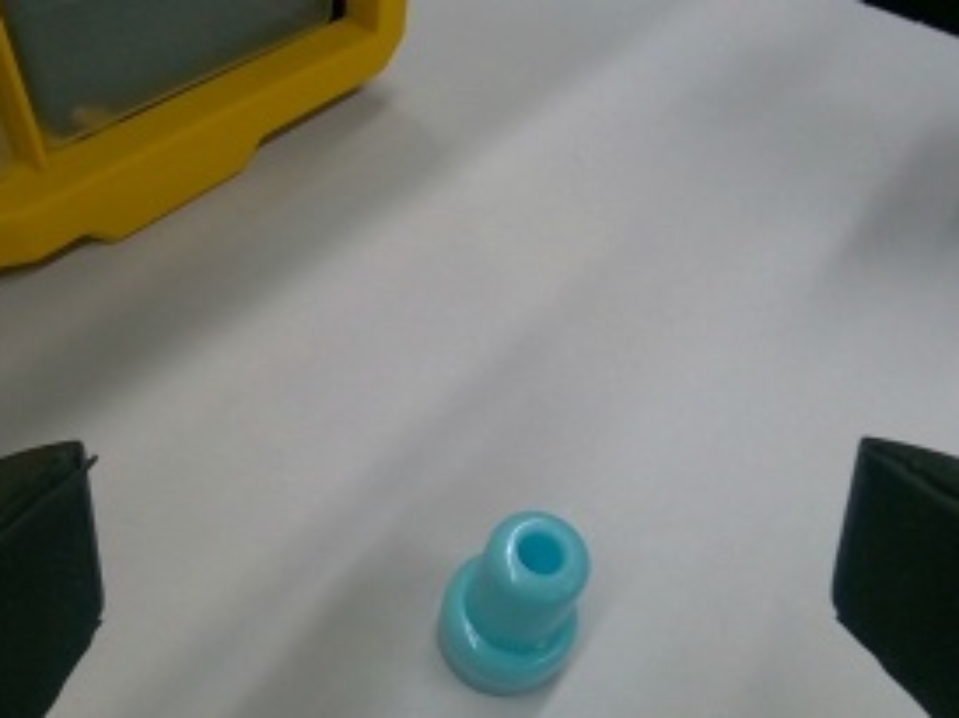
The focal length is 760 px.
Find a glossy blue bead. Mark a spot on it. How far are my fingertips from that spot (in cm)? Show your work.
Where the fingertips would meet: at (450, 471), depth ≈ 11.4 cm
Glossy blue bead: at (505, 625), depth ≈ 13.2 cm
Ahead = object depth - fingertip depth = 13.2 - 11.4 = 1.8 cm
Right of the fingertips ≈ 1.1 cm
Down from the fingertips ≈ 2.8 cm
Distance = √(ahead² + right² + down²) = √(1.8² + 1.1² + 2.8²) = 3.5 cm
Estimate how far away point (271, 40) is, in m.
0.234
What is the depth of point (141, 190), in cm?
20.9
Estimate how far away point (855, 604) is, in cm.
8.6
